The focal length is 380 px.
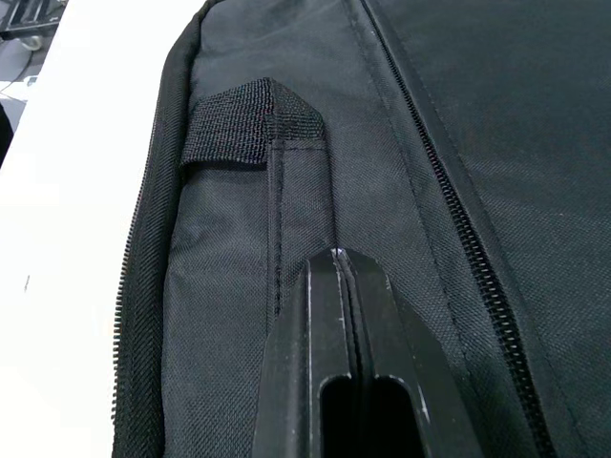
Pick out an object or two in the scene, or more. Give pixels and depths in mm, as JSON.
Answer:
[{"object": "stitched webbing strap handle", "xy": [250, 129], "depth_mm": 127}]

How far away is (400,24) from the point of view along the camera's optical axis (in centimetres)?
15.5

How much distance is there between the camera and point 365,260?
80 mm

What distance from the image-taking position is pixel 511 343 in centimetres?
7.9

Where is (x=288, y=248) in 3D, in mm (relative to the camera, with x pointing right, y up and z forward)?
(-5, -6, 103)

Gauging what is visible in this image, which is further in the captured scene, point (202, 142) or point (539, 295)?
point (202, 142)

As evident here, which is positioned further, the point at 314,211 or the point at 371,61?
the point at 371,61

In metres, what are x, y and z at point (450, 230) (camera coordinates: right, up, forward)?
(0.038, -0.001, 0.098)

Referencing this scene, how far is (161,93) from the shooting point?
155 millimetres

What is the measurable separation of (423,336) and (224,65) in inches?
5.91

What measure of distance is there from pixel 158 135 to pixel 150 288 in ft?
0.205

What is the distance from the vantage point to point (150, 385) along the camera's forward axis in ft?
0.295

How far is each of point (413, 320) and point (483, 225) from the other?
4.1 cm

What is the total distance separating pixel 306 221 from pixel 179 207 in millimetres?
47

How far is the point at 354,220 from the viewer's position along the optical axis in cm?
10.7

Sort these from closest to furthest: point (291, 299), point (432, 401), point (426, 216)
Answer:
point (432, 401) < point (291, 299) < point (426, 216)

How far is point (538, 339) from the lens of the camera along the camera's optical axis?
0.264ft

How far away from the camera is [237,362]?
0.092 metres
